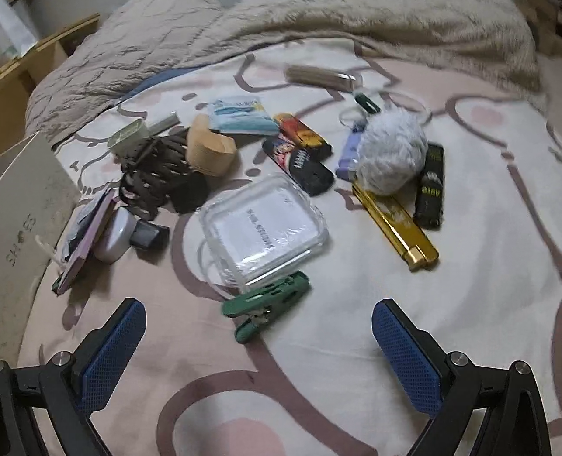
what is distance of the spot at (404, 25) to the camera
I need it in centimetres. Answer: Roughly 27.0 cm from the viewpoint.
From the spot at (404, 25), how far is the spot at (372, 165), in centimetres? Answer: Estimated: 29.4 cm.
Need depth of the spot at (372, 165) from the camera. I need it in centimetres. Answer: Somewhere near 15.6 cm.
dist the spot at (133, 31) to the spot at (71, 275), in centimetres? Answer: Around 67.2 cm, point to point.
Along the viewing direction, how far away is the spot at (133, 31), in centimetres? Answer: About 48.3 cm from the camera.
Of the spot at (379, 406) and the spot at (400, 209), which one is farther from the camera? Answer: Probably the spot at (400, 209).
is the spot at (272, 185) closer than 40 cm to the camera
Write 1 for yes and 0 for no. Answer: 1
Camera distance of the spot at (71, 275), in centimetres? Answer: Its depth is about 16.4 cm.
